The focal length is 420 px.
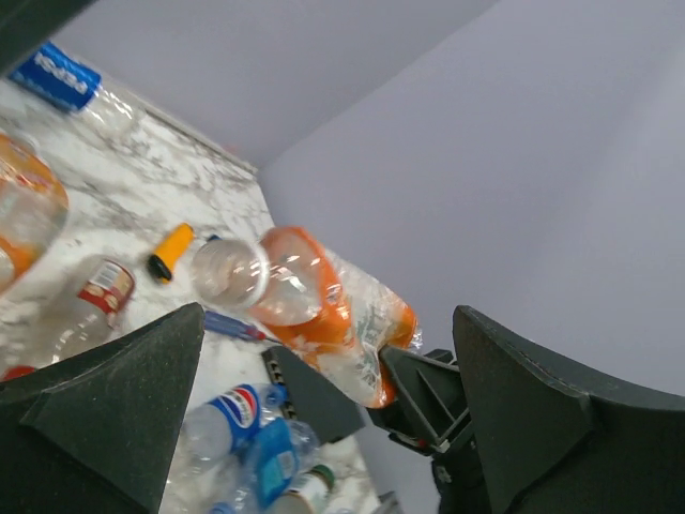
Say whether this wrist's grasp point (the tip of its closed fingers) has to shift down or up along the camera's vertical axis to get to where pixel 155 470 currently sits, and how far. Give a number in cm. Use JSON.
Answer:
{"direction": "down", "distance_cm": 3.8}

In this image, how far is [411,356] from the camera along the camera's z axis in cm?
31.6

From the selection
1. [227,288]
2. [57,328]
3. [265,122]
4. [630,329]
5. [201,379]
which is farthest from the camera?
[265,122]

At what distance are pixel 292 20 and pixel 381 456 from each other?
77.5 cm

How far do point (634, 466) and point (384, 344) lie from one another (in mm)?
250

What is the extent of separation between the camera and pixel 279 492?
493 mm

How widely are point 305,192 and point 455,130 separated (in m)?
0.341

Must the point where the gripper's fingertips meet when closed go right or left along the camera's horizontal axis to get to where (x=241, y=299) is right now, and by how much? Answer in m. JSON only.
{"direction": "left", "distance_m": 0.035}

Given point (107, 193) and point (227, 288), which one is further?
point (107, 193)

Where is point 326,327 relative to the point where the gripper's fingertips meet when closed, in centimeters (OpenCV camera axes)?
(-0.2, 1.0, 4.1)

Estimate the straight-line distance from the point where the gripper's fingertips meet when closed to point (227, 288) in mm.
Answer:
44

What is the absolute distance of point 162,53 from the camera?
2.126ft

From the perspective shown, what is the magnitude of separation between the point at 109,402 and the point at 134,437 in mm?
16

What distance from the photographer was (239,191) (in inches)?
33.04

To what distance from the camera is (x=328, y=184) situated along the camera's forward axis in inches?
35.92

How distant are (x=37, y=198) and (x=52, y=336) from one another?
0.133 m

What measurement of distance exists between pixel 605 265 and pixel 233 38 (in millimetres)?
698

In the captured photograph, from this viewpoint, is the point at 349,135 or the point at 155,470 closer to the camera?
the point at 155,470

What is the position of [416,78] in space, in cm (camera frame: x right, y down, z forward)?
(14.6, -37.8, 86.0)

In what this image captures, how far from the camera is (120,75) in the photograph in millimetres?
654

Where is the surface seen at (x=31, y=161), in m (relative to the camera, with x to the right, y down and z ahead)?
(-0.288, -0.092, 0.379)

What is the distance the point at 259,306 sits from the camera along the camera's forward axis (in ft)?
0.579

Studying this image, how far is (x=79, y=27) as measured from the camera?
570 mm

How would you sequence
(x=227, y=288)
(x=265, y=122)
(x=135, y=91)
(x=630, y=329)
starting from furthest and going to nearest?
(x=265, y=122), (x=135, y=91), (x=630, y=329), (x=227, y=288)

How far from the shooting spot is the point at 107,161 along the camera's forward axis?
0.547 meters

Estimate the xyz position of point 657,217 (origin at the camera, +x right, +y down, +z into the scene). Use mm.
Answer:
(479, -68, 637)

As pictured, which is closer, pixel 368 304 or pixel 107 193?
pixel 368 304
